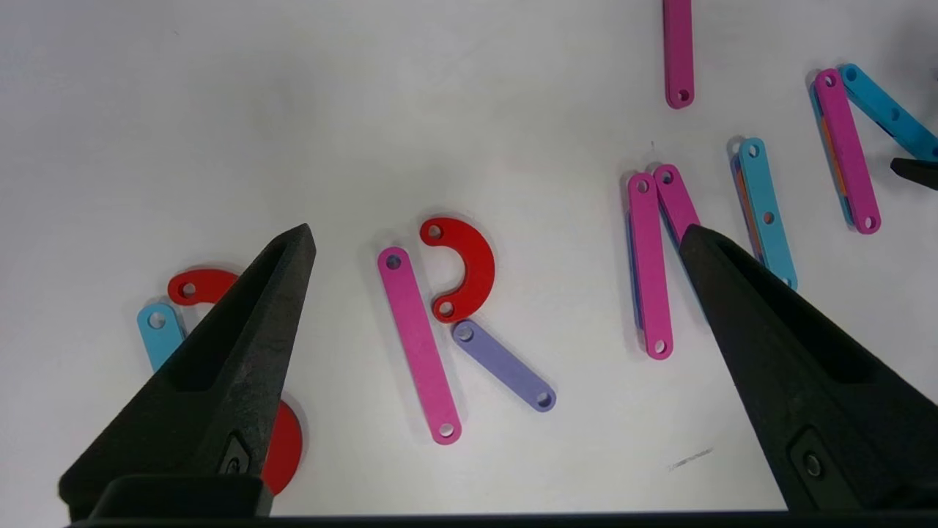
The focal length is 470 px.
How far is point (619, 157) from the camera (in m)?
0.331
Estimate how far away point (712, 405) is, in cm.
34.8
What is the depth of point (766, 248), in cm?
34.4
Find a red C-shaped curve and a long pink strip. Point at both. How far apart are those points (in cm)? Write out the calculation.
Red C-shaped curve: at (451, 233), depth: about 30.6 cm
Long pink strip: at (643, 195), depth: about 32.3 cm
Gap in the image plane: about 13.4 cm
Depth gap = 32.3 - 30.6 = 1.7 cm
Straight-line distance = sqrt(gap in the image plane^2 + depth gap^2) = sqrt(13.4^2 + 1.7^2) = 13.5 cm
